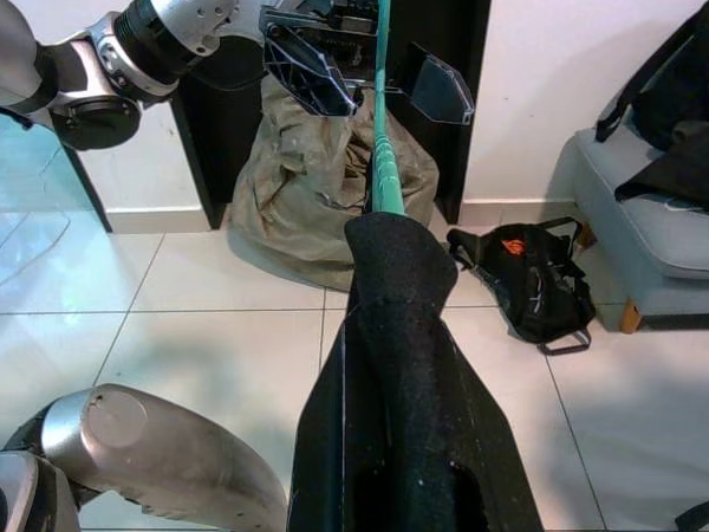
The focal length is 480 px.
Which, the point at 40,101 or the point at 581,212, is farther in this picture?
the point at 581,212

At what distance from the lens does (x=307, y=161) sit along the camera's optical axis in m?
1.016

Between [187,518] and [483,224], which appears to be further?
[483,224]

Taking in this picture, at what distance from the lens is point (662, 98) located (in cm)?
99.4

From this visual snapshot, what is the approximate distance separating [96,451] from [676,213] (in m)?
0.990

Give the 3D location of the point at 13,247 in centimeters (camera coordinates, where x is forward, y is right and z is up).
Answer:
(128.9, -92.8, 5.0)

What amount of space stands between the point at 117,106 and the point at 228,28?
3.85 inches

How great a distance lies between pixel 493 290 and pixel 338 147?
0.466 metres

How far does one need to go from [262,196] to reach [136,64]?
0.813 metres

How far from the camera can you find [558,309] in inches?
39.14

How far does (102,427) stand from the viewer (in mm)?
342

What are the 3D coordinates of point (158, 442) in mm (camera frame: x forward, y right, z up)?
(371, -151, -136)

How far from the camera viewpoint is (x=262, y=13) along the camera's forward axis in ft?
0.919

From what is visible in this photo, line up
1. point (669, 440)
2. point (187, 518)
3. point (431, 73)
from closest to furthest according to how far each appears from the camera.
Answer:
point (431, 73) → point (187, 518) → point (669, 440)

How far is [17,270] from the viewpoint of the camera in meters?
1.225

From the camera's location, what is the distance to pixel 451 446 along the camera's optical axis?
0.064m

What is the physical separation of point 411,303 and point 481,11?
41.30 inches

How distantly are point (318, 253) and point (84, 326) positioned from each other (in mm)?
562

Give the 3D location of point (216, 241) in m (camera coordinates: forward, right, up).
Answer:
(1.307, -0.378, 0.067)

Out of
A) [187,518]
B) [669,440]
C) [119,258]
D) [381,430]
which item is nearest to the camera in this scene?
[381,430]

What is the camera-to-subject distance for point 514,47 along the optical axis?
3.308 ft

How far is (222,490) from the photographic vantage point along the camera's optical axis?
0.433 meters

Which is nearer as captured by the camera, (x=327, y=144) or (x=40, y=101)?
(x=40, y=101)
